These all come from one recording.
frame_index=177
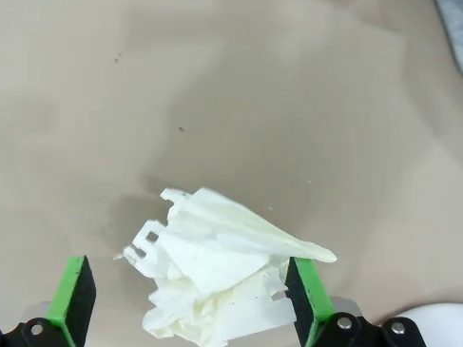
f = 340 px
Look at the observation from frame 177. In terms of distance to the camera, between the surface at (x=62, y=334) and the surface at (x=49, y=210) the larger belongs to the surface at (x=49, y=210).
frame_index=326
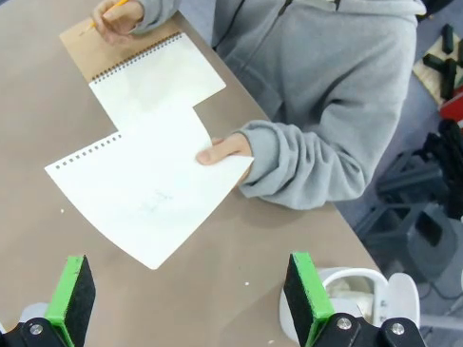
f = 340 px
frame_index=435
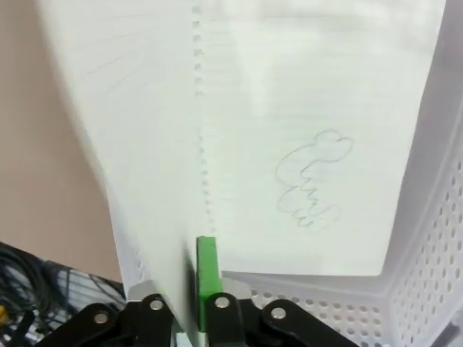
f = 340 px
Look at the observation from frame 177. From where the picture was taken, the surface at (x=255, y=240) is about 0.13m away.
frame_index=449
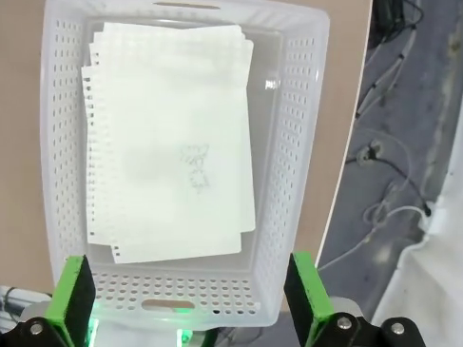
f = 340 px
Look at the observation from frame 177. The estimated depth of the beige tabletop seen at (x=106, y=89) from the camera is 0.13m.
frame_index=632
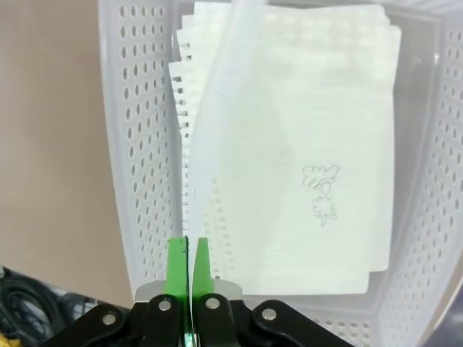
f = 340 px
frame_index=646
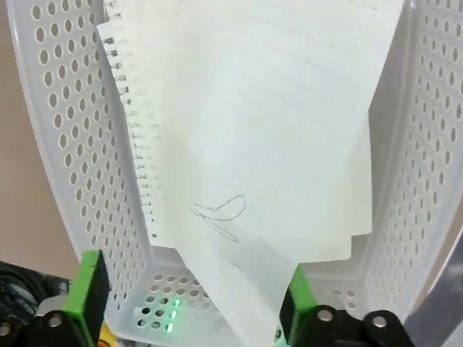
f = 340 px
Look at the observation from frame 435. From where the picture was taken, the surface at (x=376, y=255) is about 0.25m away.
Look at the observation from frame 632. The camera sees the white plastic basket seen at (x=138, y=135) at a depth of 0.21m.
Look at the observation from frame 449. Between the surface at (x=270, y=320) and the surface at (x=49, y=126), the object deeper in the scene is the surface at (x=270, y=320).
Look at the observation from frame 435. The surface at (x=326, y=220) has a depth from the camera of 0.24m.
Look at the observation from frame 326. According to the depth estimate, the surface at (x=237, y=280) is 0.54m from the camera.
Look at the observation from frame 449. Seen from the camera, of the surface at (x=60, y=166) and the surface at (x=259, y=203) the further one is the surface at (x=259, y=203).
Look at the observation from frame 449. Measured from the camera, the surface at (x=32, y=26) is 0.27m away.
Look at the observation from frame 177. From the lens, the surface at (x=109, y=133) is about 0.13m away.
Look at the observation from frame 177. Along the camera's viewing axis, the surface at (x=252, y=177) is 0.14m out.
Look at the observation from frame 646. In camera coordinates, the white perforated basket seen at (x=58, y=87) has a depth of 0.16m.
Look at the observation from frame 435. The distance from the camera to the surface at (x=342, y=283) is 0.27m.
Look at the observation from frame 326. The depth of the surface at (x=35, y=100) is 0.54m.
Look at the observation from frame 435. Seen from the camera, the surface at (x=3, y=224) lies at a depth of 0.33m.
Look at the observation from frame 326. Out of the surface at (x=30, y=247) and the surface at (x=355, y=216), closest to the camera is the surface at (x=30, y=247).
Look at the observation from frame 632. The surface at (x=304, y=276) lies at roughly 0.29m from the camera.
